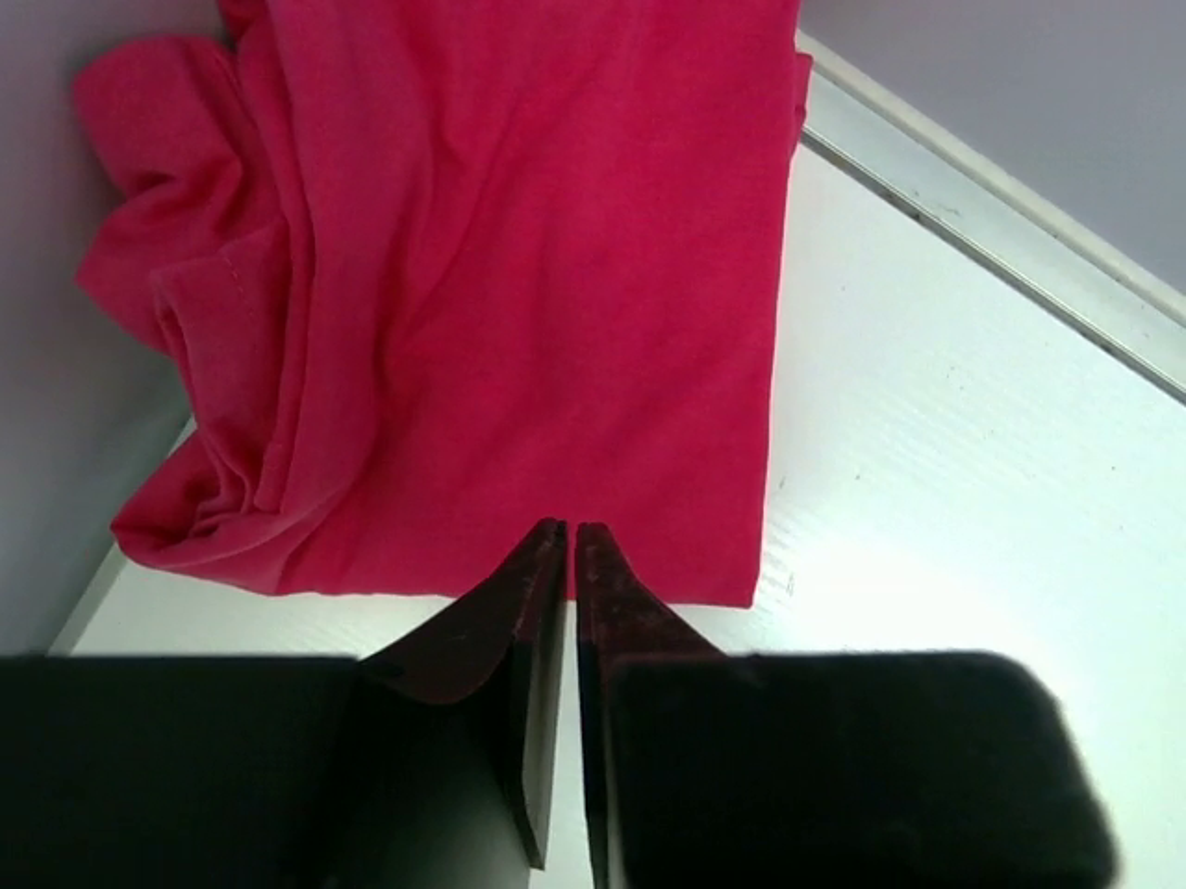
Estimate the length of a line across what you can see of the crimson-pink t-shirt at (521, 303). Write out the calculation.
Real size ≈ 18.1 cm
Edge pixels: (97, 303), (775, 303)
Apparent size = 775 - 97 = 678 px
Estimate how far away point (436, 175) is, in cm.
21.1
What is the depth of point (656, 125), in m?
0.216
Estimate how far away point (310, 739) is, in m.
0.041
